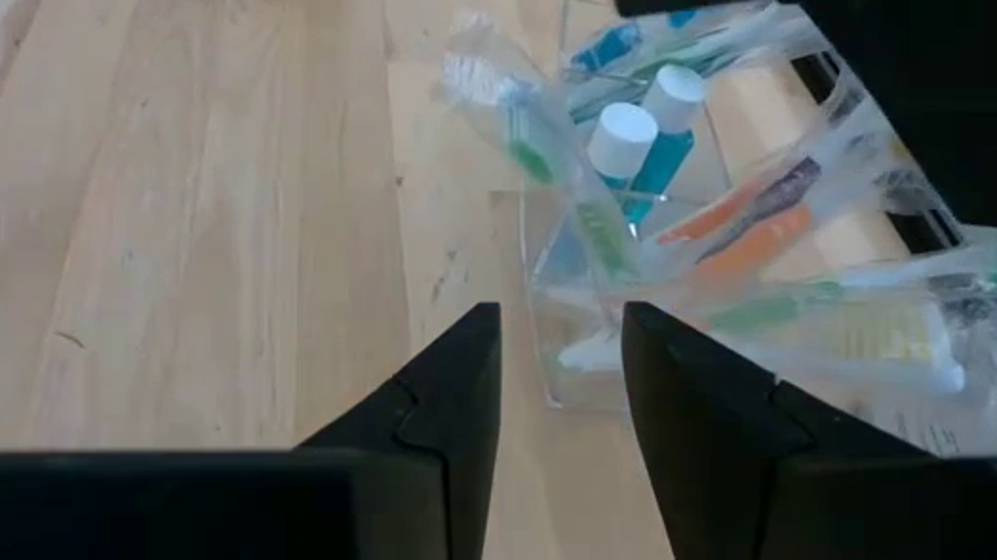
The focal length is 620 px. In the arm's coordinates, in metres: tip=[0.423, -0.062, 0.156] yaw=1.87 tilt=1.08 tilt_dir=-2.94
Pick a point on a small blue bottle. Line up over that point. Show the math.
Small blue bottle: at (674, 101)
Where the gripper would land: (453, 543)
Error right in the picture: about 0.069 m
Error up in the picture: about 0.143 m
Picture right, in the arm's axes = (cos(yaw), sin(yaw)) = (cos(1.87), sin(1.87)) = (-0.295, 0.956)
Picture up, in the arm's axes = (-sin(yaw), cos(yaw)) = (-0.956, -0.295)
Move = error right * picture right + error up * picture up = 0.069 * (-0.295, 0.956) + 0.143 * (-0.956, -0.295) = (-0.157, 0.024) m
Target = tip + move = (0.423, -0.062) + (-0.157, 0.024) = (0.266, -0.038) m
Length of the move = sqrt((-0.157)^2 + 0.024^2) = 0.159 m
Lined up before the move (within 0.02 m)? 0.159 >= 0.02, so no
